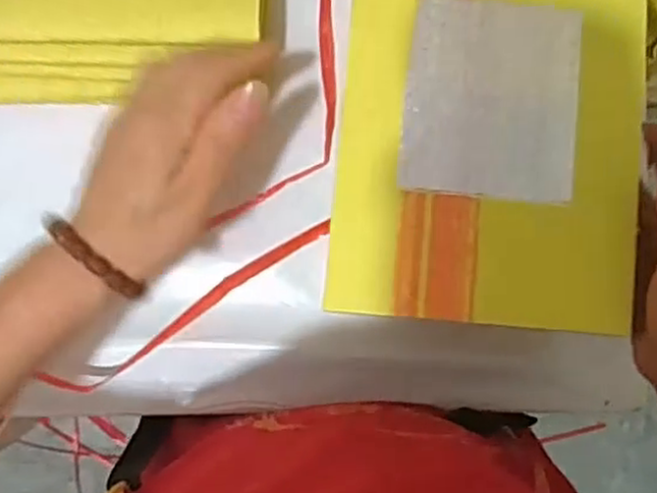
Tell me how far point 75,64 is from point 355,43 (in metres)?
0.17

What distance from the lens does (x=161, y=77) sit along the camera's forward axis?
0.34 m

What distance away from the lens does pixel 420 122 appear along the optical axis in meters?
0.36

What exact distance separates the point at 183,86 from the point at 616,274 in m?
0.24

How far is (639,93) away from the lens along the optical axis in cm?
36.2

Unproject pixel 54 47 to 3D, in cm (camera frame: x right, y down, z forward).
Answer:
(-15.1, -11.2, 42.1)

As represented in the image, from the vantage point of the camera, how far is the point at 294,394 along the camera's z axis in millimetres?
487

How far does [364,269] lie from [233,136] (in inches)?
3.66

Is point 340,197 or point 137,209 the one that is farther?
point 340,197

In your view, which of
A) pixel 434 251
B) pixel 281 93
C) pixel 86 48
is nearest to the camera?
pixel 434 251

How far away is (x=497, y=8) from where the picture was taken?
0.37 m

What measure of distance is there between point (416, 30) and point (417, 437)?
202 millimetres

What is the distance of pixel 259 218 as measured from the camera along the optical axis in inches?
18.76

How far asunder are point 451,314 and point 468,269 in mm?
24

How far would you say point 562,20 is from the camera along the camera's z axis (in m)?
0.37

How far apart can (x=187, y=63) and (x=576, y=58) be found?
19.8 cm

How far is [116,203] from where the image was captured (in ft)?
1.06

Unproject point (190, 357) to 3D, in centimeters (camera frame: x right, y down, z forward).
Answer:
(-8.6, 7.0, 47.5)

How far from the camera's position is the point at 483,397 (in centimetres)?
47.9

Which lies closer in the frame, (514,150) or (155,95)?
(155,95)

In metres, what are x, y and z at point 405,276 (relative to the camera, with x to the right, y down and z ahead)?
(0.039, 0.015, 0.358)

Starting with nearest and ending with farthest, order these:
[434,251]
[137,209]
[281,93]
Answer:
[137,209]
[434,251]
[281,93]
